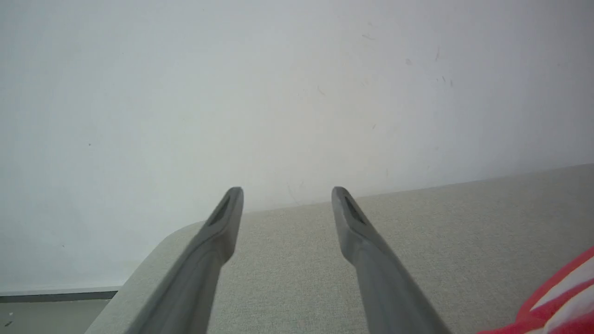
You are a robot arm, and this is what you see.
Relative to the camera, is the spot at pixel 98,157 farther off than the spot at pixel 395,295?
[1] Yes
[2] No

1

Which object, the spot at pixel 304,120 or the spot at pixel 429,232, has more distance to the camera?
[1] the spot at pixel 429,232
[2] the spot at pixel 304,120

2

Camera distance of the spot at pixel 379,206?
[1] 245 millimetres
[2] 137 millimetres
[3] 785 millimetres
[4] 438 millimetres

4

what is distance of the spot at pixel 223,177 to the camera
[1] 1294 millimetres
[2] 637 millimetres
[3] 313 millimetres
[4] 154 millimetres

2

Give the depth of the spot at pixel 285,218 relative to the camera.
[1] 218 millimetres
[2] 104 millimetres
[3] 49 millimetres
[4] 459 millimetres

4

Length of the straight line joining the spot at pixel 395,295 and the spot at pixel 429,232?
[1] 154 millimetres
[2] 335 millimetres

2

Roughly how far is the spot at pixel 304,120 from the spot at pixel 98,157 in the actual scene?
[1] 193 millimetres
[2] 578 millimetres
[3] 112 millimetres
[4] 334 millimetres

2

